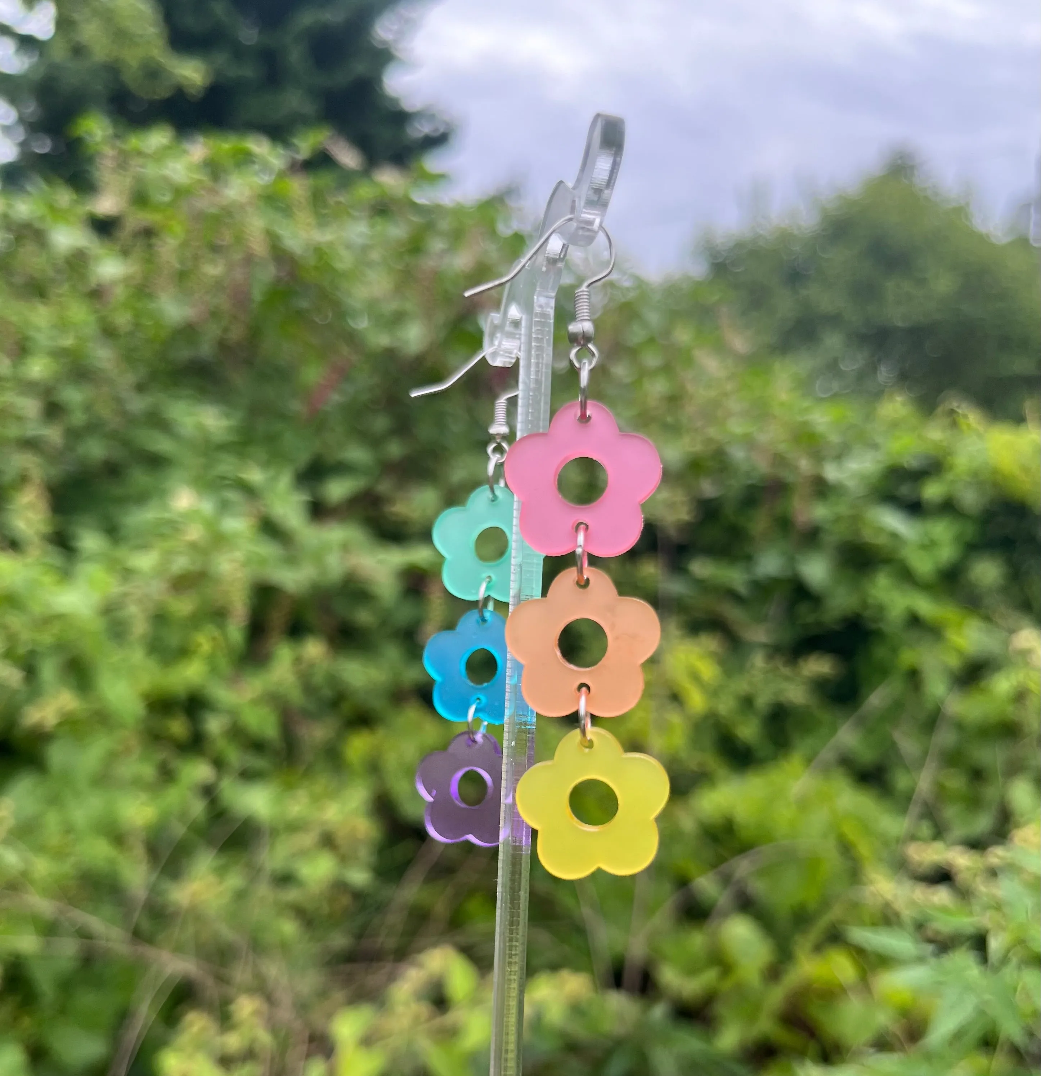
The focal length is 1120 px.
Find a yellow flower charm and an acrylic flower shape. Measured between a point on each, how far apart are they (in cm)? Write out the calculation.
Yellow flower charm: at (579, 836), depth ≈ 15.1 cm
Acrylic flower shape: at (602, 512), depth ≈ 15.1 cm
Gap in the image plane ≈ 4.4 cm
Depth gap = 15.1 - 15.1 = 0.0 cm
Straight-line distance = √(gap in the image plane² + depth gap²) = √(4.4² + 0.0²) = 4.4 cm
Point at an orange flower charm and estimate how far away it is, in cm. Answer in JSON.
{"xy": [566, 677], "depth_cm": 14.9}
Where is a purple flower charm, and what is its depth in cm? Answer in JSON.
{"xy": [446, 790], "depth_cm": 17.3}
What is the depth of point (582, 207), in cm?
15.3
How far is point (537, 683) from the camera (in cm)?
14.8
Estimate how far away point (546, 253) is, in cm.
16.3
